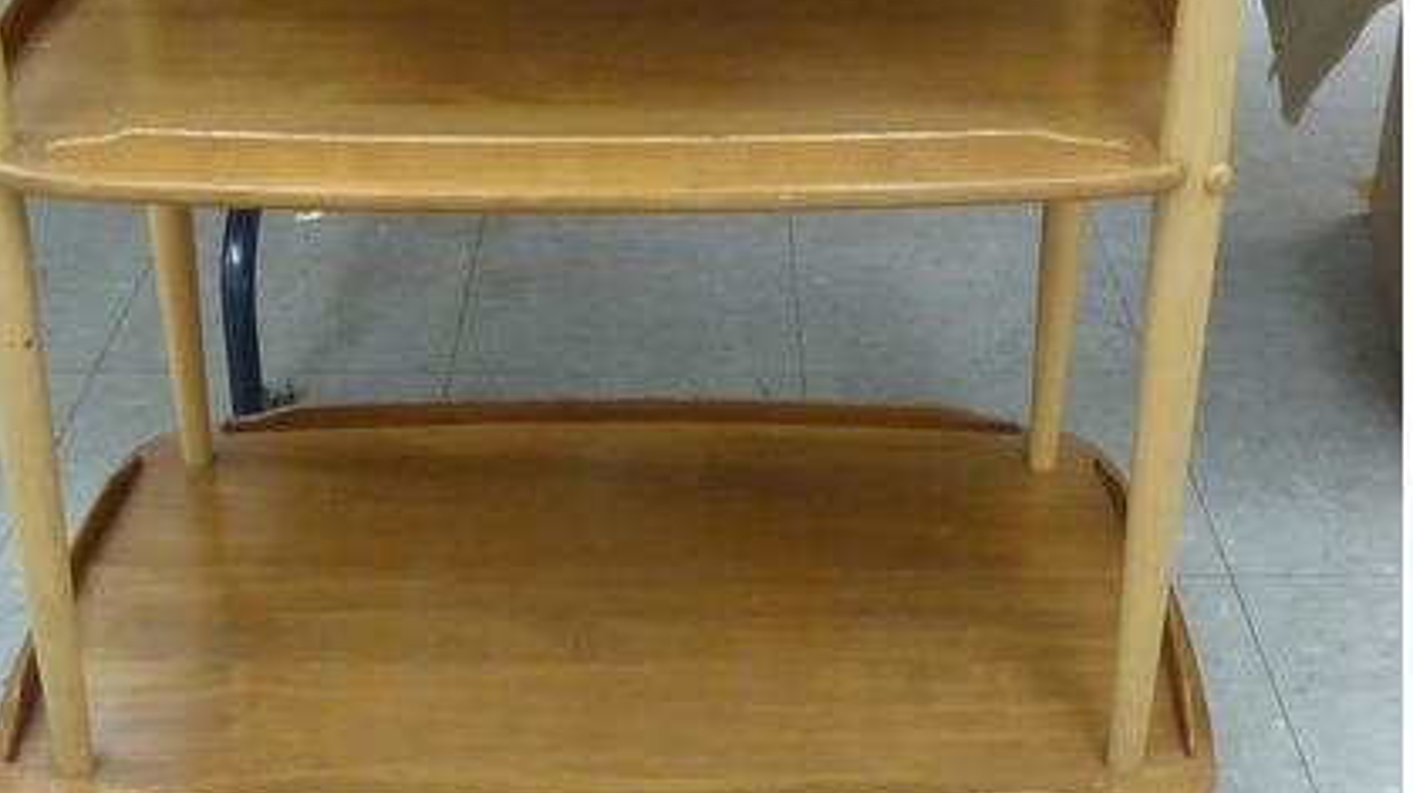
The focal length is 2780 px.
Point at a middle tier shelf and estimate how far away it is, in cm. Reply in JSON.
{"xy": [588, 55], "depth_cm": 140.6}
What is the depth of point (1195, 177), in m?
1.326
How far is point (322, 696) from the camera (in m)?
1.536
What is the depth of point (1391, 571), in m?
1.778
